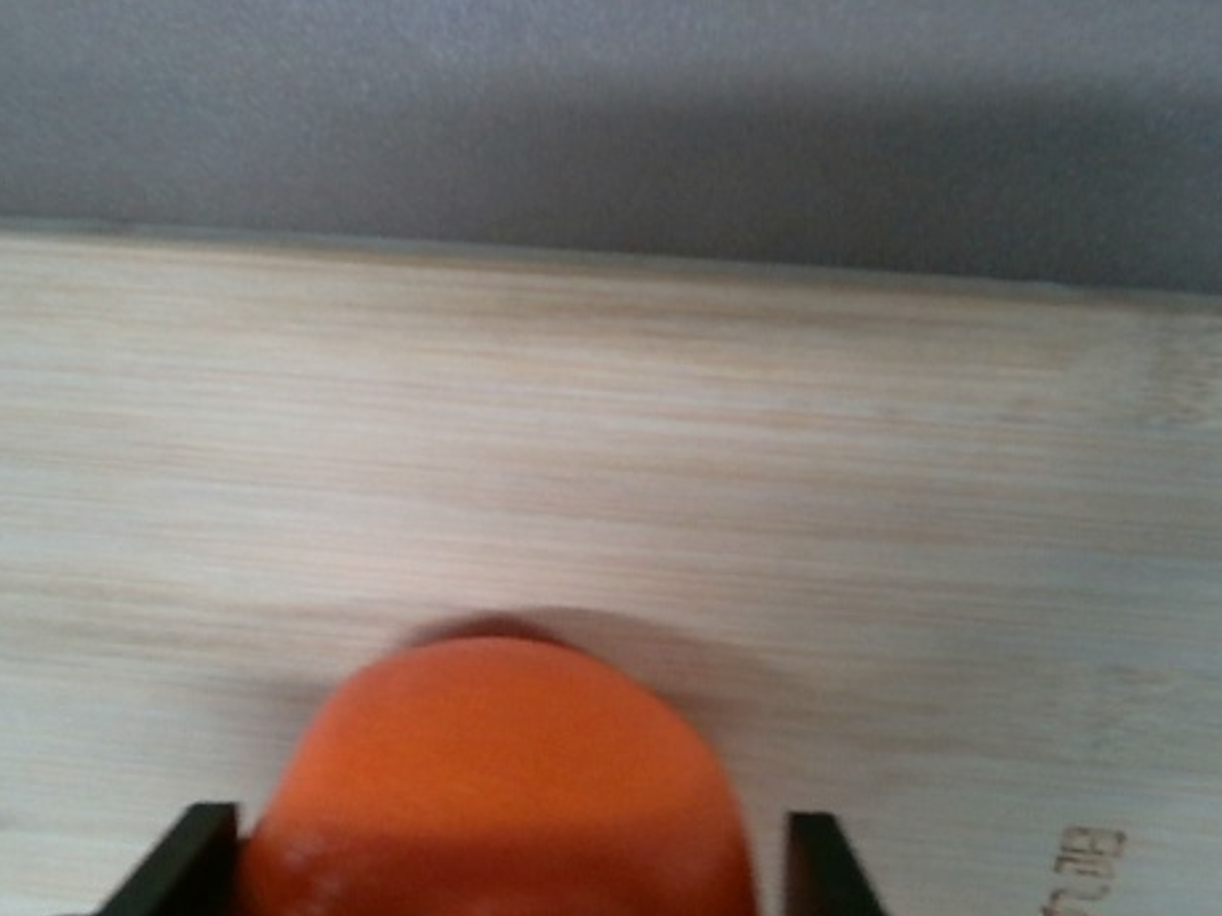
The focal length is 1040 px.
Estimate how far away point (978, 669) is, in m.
0.159
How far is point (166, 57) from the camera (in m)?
0.148
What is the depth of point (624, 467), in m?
0.152
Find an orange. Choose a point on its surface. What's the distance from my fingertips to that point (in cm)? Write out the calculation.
Where the fingertips would meet: pixel (513, 878), depth ≈ 16.4 cm
Orange: pixel (499, 877), depth ≈ 12.4 cm
Forward = object depth - fingertip depth = 12.4 - 16.4 = -4.0 cm
Right of the fingertips ≈ 0.1 cm
Down from the fingertips ≈ -1.5 cm
Distance = √(forward² + right² + down²) = √((-4.0)² + 0.1² + (-1.5)²) = 4.3 cm
